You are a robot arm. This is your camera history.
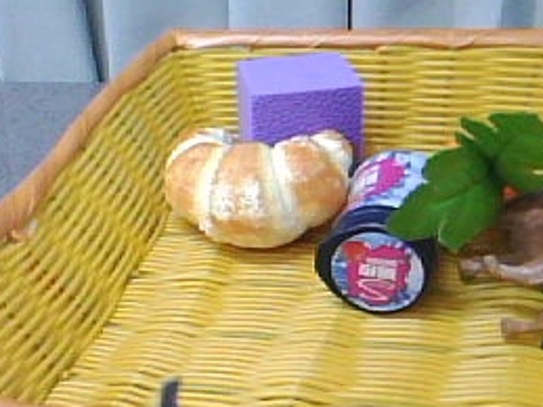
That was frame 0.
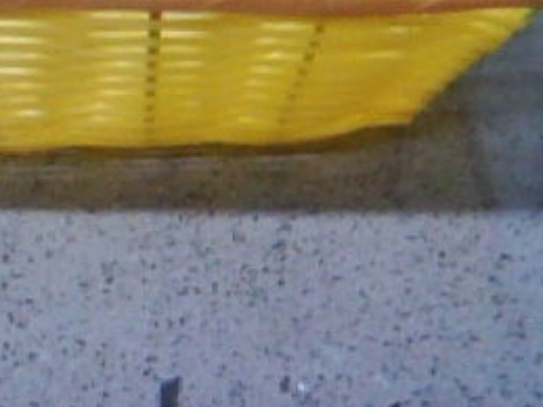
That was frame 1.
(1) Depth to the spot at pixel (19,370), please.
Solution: 9.3 inches
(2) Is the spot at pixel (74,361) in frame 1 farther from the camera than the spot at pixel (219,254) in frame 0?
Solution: nope
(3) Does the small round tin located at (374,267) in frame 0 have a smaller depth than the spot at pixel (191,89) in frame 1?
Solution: nope
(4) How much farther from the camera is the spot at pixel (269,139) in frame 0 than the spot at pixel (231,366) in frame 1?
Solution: 12.1 inches
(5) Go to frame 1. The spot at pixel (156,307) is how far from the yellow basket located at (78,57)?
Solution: 2.7 inches
